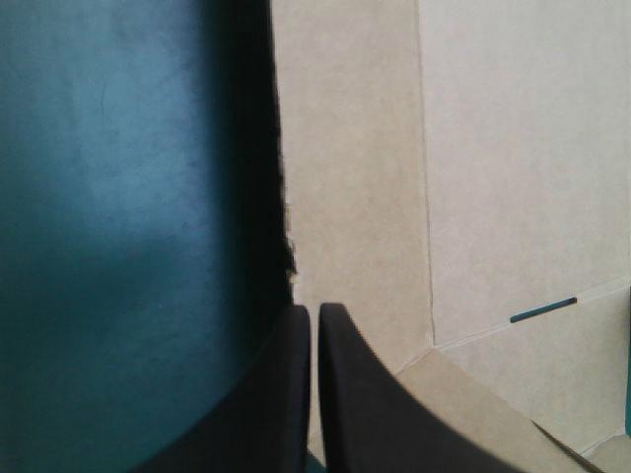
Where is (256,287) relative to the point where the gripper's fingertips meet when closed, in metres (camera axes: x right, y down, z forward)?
(-0.024, -0.001, 0.079)

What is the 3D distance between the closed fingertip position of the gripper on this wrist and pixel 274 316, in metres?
0.085

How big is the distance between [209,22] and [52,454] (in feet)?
0.532

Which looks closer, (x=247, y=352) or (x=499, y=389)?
(x=247, y=352)

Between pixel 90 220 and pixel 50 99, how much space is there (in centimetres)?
4.2

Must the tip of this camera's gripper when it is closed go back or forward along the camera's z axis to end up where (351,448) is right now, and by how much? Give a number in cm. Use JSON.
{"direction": "back", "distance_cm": 5.7}

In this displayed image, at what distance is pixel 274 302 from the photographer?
202mm

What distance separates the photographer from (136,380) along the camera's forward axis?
0.180 m

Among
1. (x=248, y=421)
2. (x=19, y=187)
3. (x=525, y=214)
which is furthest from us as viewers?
(x=525, y=214)

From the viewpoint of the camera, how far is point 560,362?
0.988 feet

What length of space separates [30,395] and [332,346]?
124mm

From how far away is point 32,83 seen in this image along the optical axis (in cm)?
16.1

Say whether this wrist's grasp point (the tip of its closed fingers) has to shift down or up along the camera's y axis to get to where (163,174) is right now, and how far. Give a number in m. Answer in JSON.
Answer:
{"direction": "up", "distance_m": 0.045}

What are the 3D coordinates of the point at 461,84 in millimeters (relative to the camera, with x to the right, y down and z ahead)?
(75, -64, 243)

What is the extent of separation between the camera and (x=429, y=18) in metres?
0.230

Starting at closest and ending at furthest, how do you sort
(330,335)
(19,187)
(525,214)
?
1. (330,335)
2. (19,187)
3. (525,214)

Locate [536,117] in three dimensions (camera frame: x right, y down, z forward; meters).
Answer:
(0.125, -0.053, 0.274)

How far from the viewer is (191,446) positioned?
6.4 cm

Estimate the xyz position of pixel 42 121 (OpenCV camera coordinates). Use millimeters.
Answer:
(-89, -30, 163)

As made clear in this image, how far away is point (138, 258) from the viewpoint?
178 millimetres

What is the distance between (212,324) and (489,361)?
16.1cm

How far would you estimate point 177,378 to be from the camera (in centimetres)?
18.7

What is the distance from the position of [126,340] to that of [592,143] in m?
0.281

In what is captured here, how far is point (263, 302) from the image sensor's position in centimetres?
20.0

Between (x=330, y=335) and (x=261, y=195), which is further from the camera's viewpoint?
(x=261, y=195)

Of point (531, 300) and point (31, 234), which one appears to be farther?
point (531, 300)

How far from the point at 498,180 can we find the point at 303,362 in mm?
205
